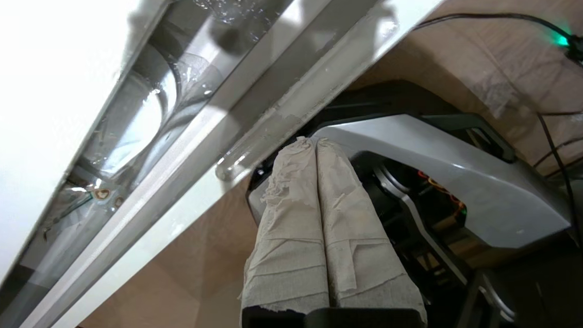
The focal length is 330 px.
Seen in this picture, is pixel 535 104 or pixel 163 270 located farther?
pixel 163 270

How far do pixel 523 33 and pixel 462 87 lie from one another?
0.150 meters

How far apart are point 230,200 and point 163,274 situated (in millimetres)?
576

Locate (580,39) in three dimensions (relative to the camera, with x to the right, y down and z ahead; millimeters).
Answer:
(603, -259, 709)

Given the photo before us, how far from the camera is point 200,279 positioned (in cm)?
138.6

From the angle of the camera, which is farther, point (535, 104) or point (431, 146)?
point (535, 104)

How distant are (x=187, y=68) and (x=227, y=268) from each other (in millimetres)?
1110

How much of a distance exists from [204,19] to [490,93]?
72.3 centimetres

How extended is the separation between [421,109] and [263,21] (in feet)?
1.341

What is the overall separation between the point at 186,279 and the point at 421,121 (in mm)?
1174

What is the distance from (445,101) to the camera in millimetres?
725

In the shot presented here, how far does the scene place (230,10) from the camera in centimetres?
31.7

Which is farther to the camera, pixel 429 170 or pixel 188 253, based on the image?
pixel 188 253

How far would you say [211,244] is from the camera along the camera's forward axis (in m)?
1.209

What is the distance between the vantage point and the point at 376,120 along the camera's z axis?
57.7 centimetres

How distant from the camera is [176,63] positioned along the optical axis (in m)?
0.354

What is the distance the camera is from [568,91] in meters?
0.770

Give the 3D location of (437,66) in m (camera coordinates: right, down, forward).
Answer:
(0.324, -0.216, 0.751)

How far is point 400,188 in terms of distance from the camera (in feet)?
2.260

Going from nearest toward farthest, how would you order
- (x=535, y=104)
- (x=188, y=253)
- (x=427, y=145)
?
(x=427, y=145), (x=535, y=104), (x=188, y=253)

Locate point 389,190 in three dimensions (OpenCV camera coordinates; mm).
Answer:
(202, 54, 692)

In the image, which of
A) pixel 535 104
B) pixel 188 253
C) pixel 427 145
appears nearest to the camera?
pixel 427 145

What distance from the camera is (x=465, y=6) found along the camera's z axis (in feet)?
2.193
